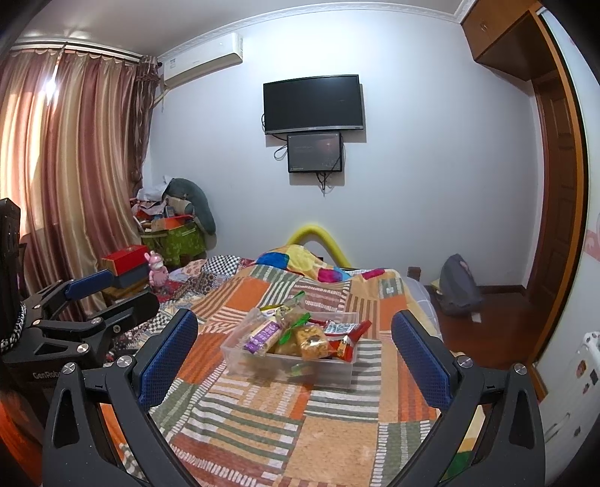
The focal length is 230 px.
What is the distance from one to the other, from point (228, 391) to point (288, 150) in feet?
5.06

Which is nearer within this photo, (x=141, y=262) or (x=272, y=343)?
(x=272, y=343)

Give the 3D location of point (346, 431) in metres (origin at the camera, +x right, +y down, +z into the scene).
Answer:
(0.080, 0.275, 0.263)

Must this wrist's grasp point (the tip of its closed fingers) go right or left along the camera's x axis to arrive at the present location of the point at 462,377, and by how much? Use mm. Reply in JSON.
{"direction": "right", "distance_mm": 63}

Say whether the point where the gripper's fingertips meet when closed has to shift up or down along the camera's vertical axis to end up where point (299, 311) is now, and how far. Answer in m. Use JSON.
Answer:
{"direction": "down", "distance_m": 0.078}

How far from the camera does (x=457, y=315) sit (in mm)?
1289

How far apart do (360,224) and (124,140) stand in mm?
2234

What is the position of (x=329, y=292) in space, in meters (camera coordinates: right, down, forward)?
(0.126, 0.151, 0.803)

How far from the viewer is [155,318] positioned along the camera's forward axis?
0.80 meters

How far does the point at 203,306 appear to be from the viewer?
772mm

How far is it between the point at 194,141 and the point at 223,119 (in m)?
0.34

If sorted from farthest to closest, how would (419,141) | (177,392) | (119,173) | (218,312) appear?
(119,173) → (419,141) → (218,312) → (177,392)

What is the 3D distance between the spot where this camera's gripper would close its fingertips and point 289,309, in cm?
31.5

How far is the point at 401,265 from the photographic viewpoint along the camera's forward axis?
167.1 cm

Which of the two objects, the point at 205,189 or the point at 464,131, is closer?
the point at 464,131

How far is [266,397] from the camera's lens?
0.35m

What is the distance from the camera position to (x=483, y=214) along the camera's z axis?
4.432ft

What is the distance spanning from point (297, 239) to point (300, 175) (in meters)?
0.48

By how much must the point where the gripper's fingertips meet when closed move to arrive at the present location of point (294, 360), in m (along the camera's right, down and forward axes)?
(0.001, 0.151, 0.231)

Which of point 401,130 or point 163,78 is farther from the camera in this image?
point 163,78

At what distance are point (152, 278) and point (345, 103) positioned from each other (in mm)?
1654

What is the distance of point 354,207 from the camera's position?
1.64m

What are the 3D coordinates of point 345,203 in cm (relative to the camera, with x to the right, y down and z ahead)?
(38.2, -33.6, 164.6)

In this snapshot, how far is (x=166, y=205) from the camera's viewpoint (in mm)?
1751

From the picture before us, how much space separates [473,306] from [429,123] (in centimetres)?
134.2

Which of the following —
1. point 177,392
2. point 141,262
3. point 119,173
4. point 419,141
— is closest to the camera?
point 177,392

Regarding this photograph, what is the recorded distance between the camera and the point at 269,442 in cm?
25.4
